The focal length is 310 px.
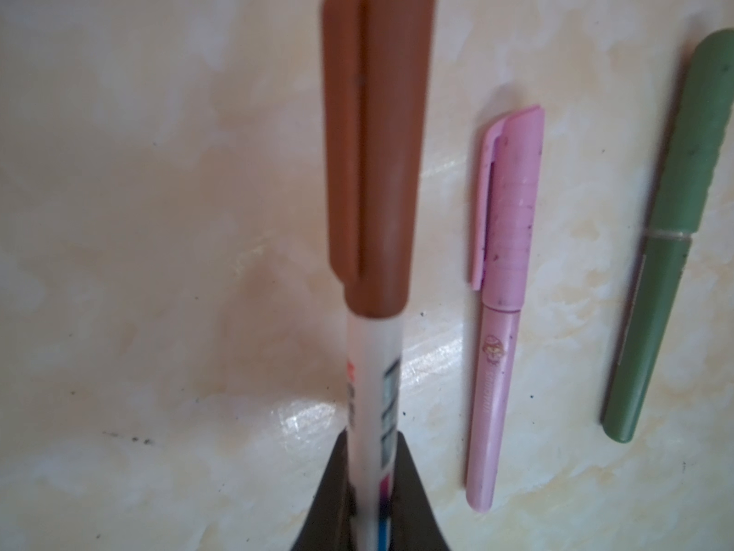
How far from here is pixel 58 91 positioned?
77 millimetres

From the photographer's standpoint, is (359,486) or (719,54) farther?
(719,54)

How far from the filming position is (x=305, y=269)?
9.7 centimetres

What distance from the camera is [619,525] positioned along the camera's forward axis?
0.153 meters

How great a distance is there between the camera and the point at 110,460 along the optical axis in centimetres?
10.1

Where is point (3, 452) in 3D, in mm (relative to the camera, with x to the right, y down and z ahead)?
(-110, 50, 95)

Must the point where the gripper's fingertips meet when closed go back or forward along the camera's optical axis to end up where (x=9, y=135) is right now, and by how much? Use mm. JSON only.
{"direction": "back", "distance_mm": 18}

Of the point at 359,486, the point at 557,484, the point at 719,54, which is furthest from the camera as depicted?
the point at 557,484

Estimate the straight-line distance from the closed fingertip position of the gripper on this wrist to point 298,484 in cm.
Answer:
4.0

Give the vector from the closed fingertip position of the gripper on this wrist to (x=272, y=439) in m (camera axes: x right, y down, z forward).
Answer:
(-0.033, 0.005, 0.014)

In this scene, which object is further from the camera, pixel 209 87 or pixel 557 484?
pixel 557 484

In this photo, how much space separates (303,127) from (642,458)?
0.650 ft

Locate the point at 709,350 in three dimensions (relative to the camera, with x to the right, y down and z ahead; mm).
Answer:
(153, 31, 137)

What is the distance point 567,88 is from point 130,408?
0.555 feet

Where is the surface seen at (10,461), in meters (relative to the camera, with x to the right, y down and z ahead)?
(-0.109, 0.053, 0.096)

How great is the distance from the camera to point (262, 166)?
8.8 cm

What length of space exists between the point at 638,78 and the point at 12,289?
0.200 meters

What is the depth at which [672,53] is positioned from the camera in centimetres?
10.1

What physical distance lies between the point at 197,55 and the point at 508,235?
0.099 m

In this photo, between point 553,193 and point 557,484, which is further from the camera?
point 557,484

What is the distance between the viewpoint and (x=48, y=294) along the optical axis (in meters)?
0.087

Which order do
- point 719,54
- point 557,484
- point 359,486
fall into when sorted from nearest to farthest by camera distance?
point 359,486
point 719,54
point 557,484

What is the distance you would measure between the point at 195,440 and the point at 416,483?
7.6 cm

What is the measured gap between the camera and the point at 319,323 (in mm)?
102

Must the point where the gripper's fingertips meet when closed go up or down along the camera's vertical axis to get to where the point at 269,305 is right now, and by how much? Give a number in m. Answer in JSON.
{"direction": "up", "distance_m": 0.040}

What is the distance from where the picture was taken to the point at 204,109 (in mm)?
83
